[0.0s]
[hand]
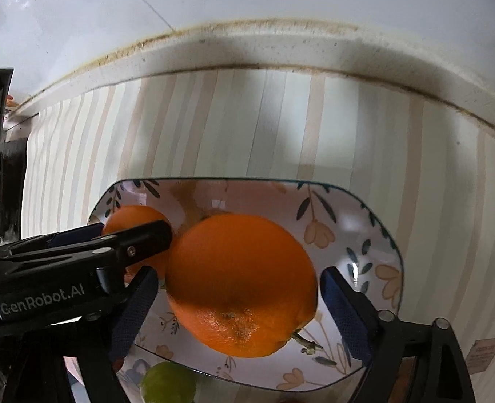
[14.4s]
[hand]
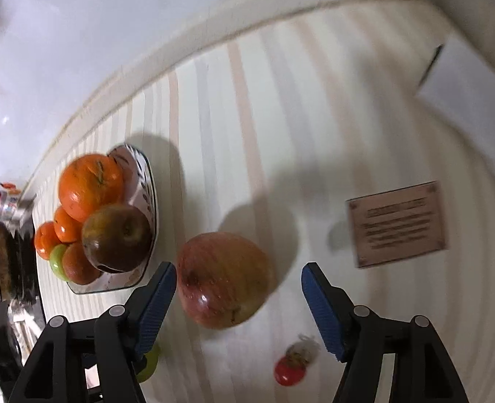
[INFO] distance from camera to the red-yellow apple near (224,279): 4 inches
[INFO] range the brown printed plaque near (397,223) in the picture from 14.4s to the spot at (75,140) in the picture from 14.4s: 19 inches
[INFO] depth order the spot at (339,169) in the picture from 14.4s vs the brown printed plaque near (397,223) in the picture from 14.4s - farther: The spot at (339,169) in the picture from 14.4s
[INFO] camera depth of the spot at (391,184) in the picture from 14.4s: 5 inches
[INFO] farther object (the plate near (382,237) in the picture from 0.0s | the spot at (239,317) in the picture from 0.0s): The plate near (382,237) in the picture from 0.0s
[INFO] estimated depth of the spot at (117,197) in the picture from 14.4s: 8 inches
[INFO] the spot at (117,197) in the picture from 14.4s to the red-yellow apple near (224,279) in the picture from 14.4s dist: 6 inches
